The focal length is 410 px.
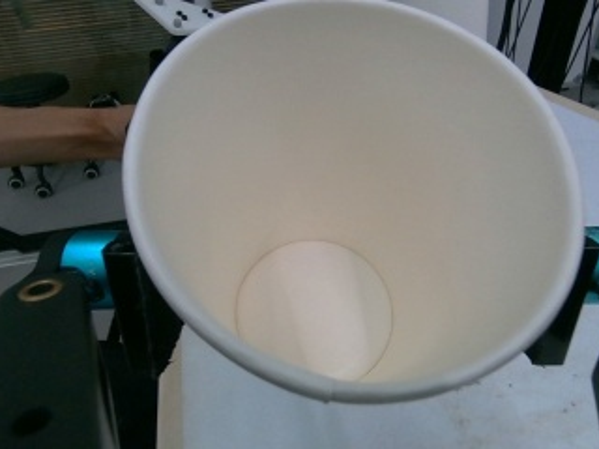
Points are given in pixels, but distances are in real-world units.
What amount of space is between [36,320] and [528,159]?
0.10 meters

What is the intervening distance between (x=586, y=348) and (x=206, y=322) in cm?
26.6

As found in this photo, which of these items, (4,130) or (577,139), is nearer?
(4,130)

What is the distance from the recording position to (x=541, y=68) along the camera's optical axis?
1246 mm

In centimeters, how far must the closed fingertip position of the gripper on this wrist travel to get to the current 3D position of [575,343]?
21.6

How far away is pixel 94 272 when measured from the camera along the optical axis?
8.0cm

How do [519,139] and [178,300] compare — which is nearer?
[178,300]

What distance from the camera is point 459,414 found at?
0.704 ft

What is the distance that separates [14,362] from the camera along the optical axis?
5.3 cm

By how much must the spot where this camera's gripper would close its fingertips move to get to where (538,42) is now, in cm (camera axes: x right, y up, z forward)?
(71.5, 56.0, 111.1)

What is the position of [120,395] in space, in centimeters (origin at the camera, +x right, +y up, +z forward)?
(-16.4, -15.7, 37.1)

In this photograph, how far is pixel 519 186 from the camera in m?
0.09

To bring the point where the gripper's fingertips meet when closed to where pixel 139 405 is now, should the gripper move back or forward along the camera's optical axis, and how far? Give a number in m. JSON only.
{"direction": "forward", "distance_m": 0.256}

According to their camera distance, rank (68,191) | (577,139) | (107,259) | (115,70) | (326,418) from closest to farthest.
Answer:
(107,259), (326,418), (577,139), (68,191), (115,70)

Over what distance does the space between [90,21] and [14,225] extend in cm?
150.2

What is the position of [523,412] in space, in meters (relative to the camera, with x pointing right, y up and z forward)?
(0.118, -0.099, 0.212)

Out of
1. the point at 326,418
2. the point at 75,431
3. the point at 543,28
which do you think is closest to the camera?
the point at 75,431

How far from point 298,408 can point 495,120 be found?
0.19 metres

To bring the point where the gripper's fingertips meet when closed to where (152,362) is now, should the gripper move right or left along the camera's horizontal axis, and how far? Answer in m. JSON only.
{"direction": "left", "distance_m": 0.040}

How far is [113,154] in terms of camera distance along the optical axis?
16.20 inches

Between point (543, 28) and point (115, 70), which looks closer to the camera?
point (543, 28)

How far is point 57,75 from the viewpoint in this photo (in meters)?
1.77

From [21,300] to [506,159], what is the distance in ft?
0.32

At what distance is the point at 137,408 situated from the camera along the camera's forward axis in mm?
367

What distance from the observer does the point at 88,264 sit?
80mm

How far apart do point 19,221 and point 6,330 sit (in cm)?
196.2

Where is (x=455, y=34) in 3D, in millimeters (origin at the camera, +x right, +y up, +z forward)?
(34, 42, 89)
